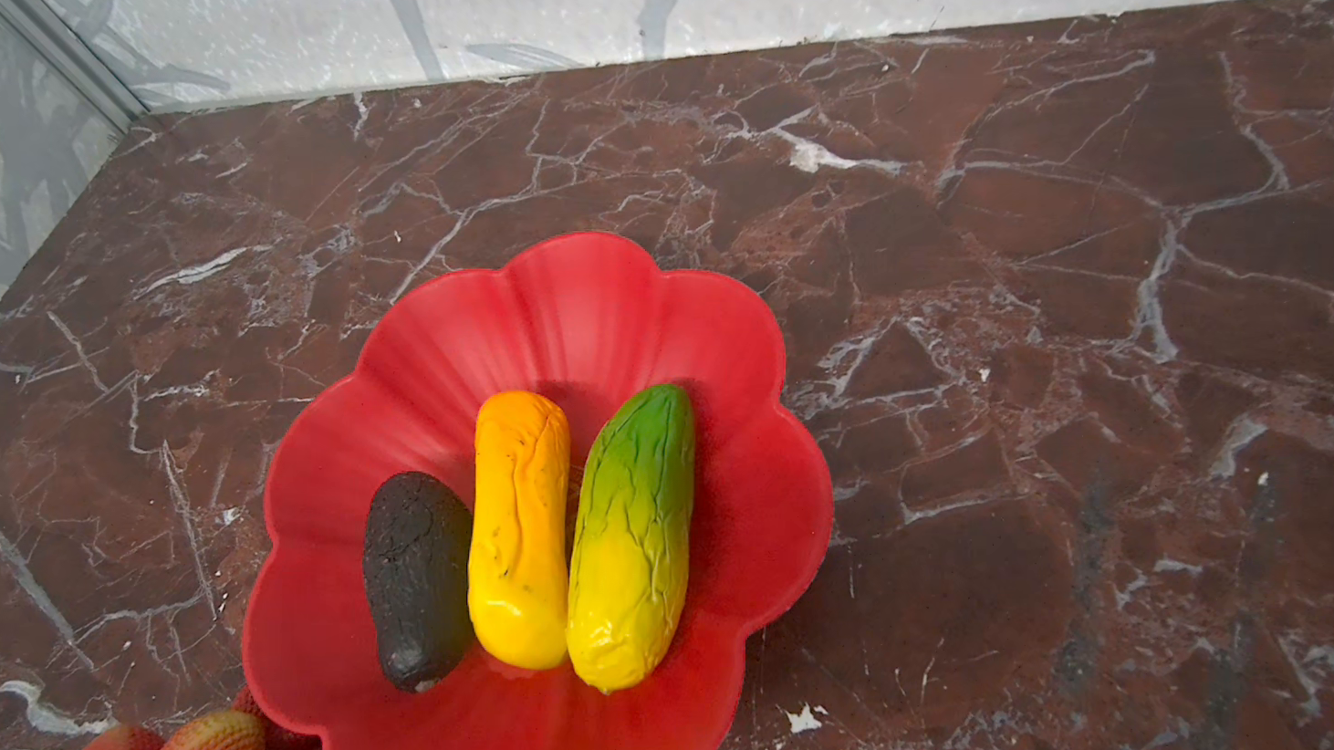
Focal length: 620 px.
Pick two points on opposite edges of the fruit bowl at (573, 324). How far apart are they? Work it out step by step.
True size ≈ 24.7 cm
Edge pixels: (243, 645), (819, 449)
Apparent size = √((819 − 243)² + (645 − 449)²) = 608 px
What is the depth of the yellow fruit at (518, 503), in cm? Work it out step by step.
True size ≈ 11.5 cm
Edge pixels: (516, 666), (521, 391)
Apparent size = √((521 − 516)² + (666 − 391)²) = 275 px
Distance from the camera = focal length × true size / apparent size = 620 × 11.5 / 275 = 25.9 cm
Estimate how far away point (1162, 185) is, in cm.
30.3
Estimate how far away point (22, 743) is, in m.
0.33
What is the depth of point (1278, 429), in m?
0.24
